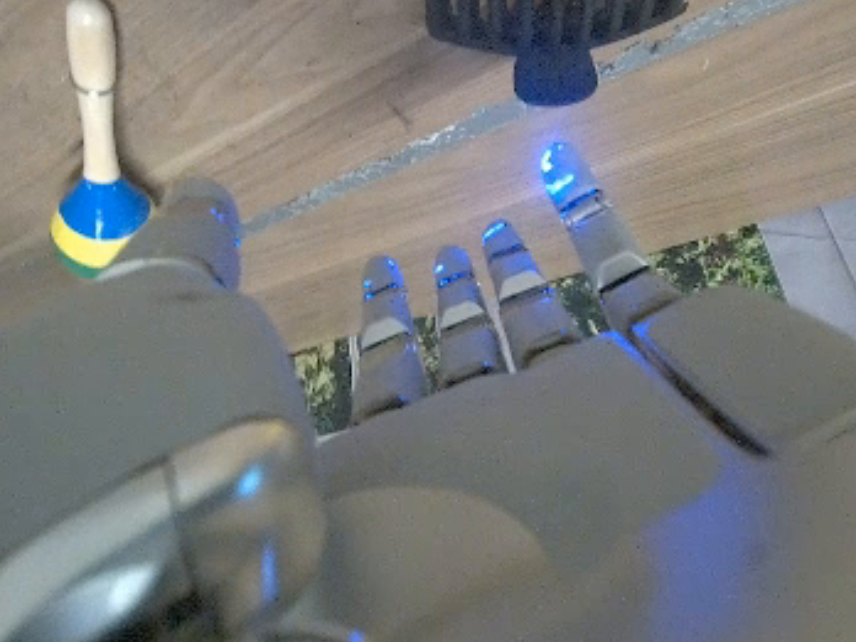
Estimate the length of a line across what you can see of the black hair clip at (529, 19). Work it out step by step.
Physical size: about 10.5 cm
Edges: (427, 27), (684, 7)
Size in pixels = sqrt((684 - 427)^2 + (27 - 7)^2) = 258 px
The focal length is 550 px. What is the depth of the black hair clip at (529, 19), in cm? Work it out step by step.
Depth = focal length * physical size / size in pixels = 550 * 10.5 / 258 = 22.4 cm
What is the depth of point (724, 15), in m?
0.269
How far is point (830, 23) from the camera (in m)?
0.279
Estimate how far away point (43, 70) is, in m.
0.261
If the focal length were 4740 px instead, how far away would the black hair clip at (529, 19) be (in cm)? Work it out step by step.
Depth = focal length * physical size / size in pixels = 4740 * 10.5 / 258 = 192.9 cm
